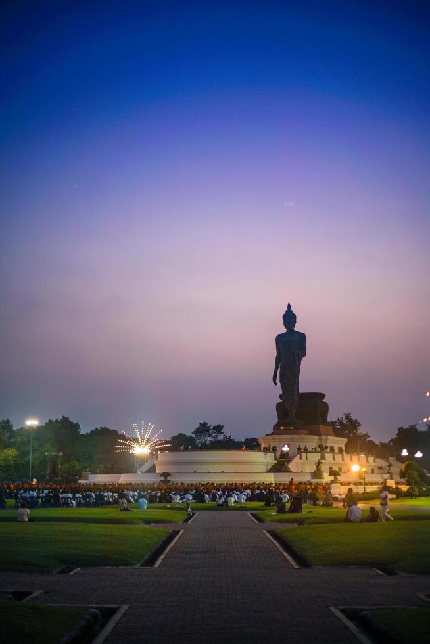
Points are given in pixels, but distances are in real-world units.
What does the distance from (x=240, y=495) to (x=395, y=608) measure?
4691 centimetres

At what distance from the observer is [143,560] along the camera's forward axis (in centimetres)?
2175

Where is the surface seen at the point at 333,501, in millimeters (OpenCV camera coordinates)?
(8935, 13614, 55125)

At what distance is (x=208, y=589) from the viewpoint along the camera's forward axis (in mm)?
16141

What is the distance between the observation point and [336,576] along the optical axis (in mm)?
18281

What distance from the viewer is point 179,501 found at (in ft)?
201

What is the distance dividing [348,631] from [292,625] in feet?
3.18

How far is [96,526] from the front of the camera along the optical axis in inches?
1241

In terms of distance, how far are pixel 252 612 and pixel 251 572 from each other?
6125 millimetres

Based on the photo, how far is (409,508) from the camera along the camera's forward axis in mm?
45250

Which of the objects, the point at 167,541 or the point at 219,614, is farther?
the point at 167,541

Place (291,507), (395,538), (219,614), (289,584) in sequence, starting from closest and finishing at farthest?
(219,614) < (289,584) < (395,538) < (291,507)

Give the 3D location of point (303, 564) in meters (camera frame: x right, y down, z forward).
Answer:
(2.57, 7.05, 21.19)

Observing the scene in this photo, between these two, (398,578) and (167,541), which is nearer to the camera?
(398,578)

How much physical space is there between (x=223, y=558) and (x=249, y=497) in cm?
4081

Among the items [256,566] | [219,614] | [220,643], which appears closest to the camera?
[220,643]

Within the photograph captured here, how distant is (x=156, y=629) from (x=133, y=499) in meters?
52.6

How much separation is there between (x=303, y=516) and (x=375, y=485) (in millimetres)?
34227

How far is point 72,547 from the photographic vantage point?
23.4 meters

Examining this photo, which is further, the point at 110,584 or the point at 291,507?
the point at 291,507

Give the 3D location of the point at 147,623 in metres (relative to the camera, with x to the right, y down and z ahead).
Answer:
(-1.15, 5.15, 12.43)

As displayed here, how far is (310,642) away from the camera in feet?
35.9

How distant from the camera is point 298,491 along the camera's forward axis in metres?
58.5
